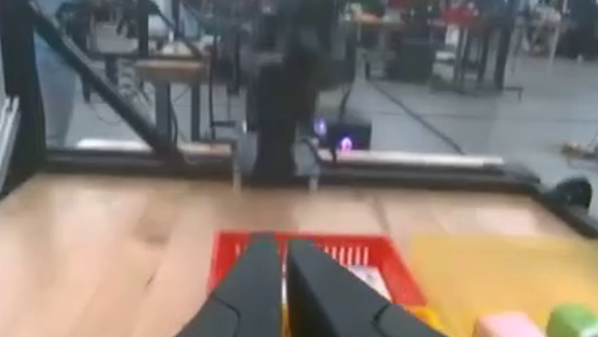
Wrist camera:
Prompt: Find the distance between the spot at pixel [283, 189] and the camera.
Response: 73.4 centimeters, roughly.

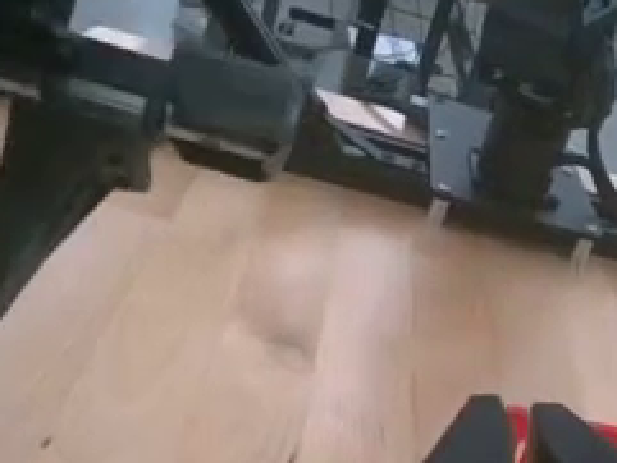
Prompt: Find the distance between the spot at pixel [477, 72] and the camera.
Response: 56.5 centimeters, roughly.

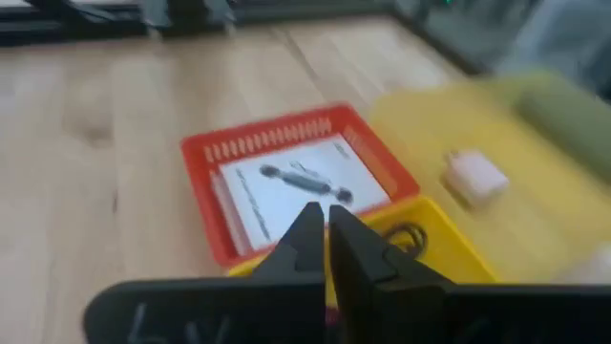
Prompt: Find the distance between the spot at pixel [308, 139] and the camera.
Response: 29.1 centimeters, roughly.

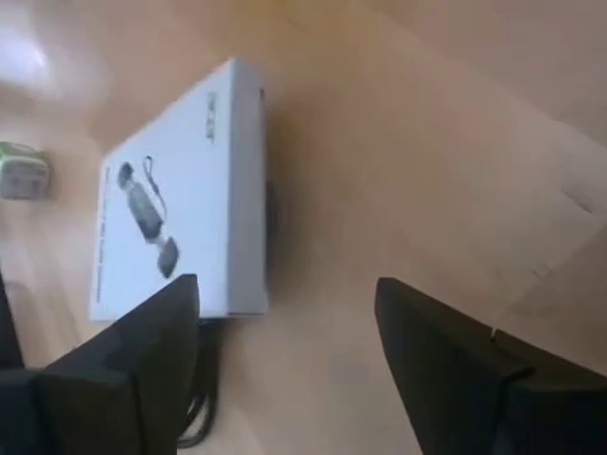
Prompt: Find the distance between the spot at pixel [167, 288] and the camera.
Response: 8.5 centimeters, roughly.

